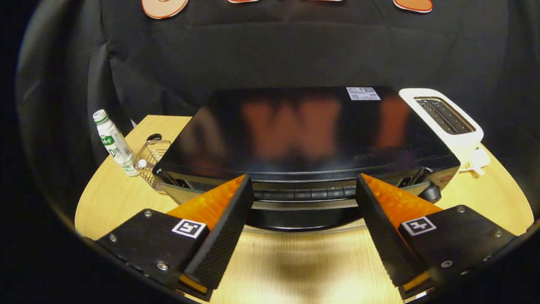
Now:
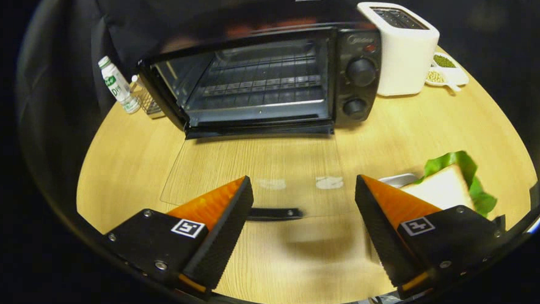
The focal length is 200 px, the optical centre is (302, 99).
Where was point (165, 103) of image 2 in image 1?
hidden
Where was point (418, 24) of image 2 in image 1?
[461, 120]
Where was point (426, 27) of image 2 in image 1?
[470, 125]
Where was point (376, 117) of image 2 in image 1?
hidden
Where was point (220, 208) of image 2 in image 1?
on the gripper
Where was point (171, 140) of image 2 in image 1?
hidden
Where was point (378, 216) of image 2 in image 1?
on the gripper
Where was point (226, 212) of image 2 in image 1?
on the gripper
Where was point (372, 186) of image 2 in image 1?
on the gripper
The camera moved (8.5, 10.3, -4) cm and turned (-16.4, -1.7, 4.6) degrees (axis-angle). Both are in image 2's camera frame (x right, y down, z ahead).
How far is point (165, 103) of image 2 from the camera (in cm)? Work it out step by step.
Same point in image 1: hidden, so can't triangulate
Estimated depth ≈ 25.8 cm
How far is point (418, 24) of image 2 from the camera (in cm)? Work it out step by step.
Same point in image 1: (461, 120)
Lens distortion: too large to triangulate
Estimated depth ≈ 31.4 cm
